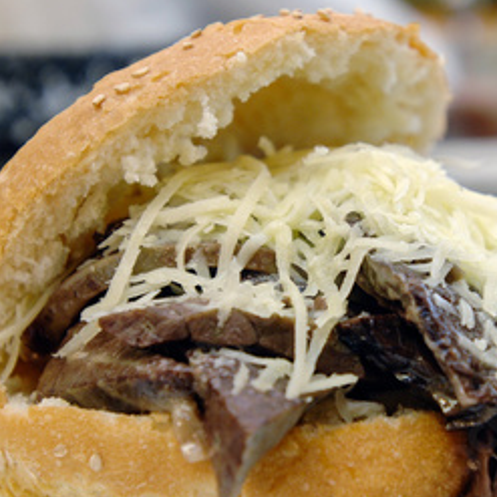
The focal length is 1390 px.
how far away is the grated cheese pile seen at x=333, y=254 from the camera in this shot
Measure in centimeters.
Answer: 27.4 cm
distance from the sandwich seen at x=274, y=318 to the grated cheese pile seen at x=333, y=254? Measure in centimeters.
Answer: 2.1 cm
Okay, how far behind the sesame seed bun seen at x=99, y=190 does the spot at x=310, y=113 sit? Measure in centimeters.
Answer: 5.1 cm
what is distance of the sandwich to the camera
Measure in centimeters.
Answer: 26.1 cm
